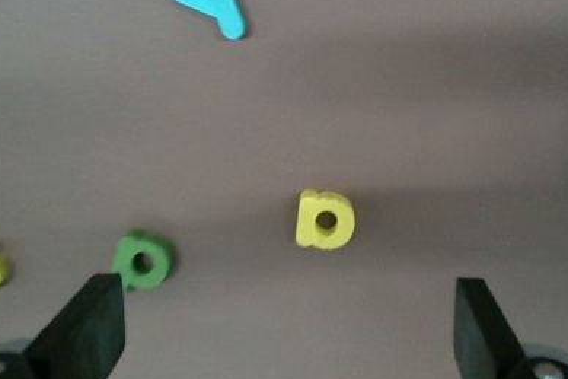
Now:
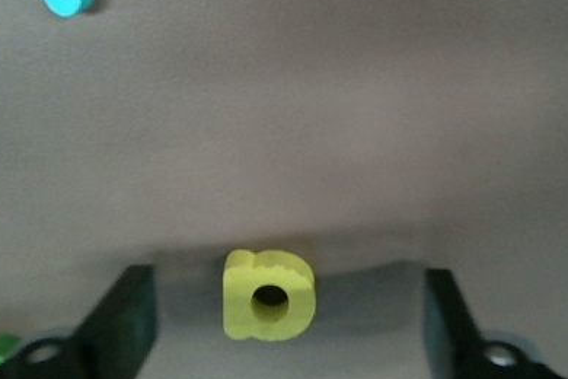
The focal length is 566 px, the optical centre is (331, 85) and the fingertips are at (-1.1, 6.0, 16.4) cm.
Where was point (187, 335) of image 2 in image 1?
[269, 245]
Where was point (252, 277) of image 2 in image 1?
[317, 205]
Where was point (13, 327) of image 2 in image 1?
[163, 229]
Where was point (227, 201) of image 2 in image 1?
[306, 158]
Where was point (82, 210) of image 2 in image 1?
[218, 157]
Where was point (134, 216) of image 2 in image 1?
[249, 163]
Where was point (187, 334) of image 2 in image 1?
[269, 244]
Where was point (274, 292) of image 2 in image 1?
[330, 216]
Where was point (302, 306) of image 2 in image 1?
[346, 226]
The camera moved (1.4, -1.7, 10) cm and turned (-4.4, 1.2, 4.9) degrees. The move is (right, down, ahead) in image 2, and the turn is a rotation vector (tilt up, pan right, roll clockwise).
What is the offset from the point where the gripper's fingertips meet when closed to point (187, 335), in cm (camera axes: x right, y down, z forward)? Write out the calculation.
In image 1: (269, 245)
Lens distortion: small
Without the rotation = (269, 245) rotated by (4.4, -1.2, -4.9) degrees = (270, 204)
Disparity in y = 204 - 335 = -131 px
Pixels from centre = 204 - 85 = 119 px
Depth = (focal length * move down - pixels from centre * move ahead) / disparity = (566 * (-1.7) - 119 * 10) / (-131) = (-962.2 - 1190) / (-131) = -2152.2 / (-131) = 16.4 cm
Right of the camera = (x - centre x) * depth / focal length = (187 - 331) * 16.4 / 566 = -4.2 cm
Down from the camera = (y - centre y) * depth / focal length = (335 - 85) * 16.4 / 566 = 7.2 cm
Offset = (right, down, depth) - fingertips = (-4.2, 7.2, 16.4) - (-1.1, 6.0, 16.4) = (-3.1, 1.2, 0.0) cm
Is that point where the fingertips would close? maybe
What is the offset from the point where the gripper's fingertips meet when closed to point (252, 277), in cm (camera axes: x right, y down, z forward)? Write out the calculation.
In image 1: (317, 205)
Lens distortion: small
Without the rotation = (317, 205) rotated by (4.4, -1.2, -4.9) degrees = (314, 162)
Disparity in y = 162 - 277 = -115 px
Pixels from centre = 162 - 85 = 77 px
Depth = (focal length * move down - pixels from centre * move ahead) / disparity = (566 * (-1.7) - 77 * 10) / (-115) = (-962.2 - 770) / (-115) = -1732.2 / (-115) = 15.1 cm
Right of the camera = (x - centre x) * depth / focal length = (252 - 331) * 15.1 / 566 = -2.1 cm
Down from the camera = (y - centre y) * depth / focal length = (277 - 85) * 15.1 / 566 = 5.1 cm
Offset = (right, down, depth) - fingertips = (-2.1, 5.1, 15.1) - (-1.1, 6.0, 16.4) = (-1.0, -0.9, -1.3) cm
Is that point where the fingertips would close? maybe
